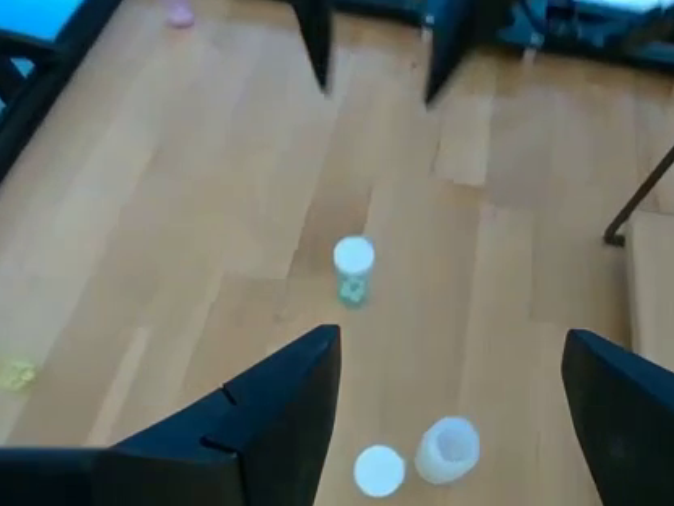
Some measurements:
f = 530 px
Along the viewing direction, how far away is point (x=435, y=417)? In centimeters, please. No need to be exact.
36 centimeters, roughly.

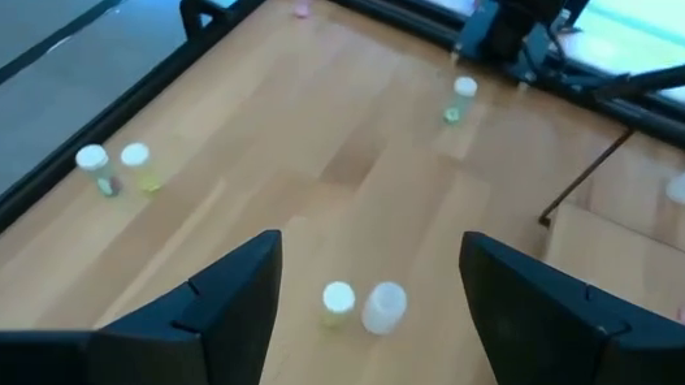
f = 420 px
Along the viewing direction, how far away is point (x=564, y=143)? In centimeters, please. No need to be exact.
57 centimeters, roughly.

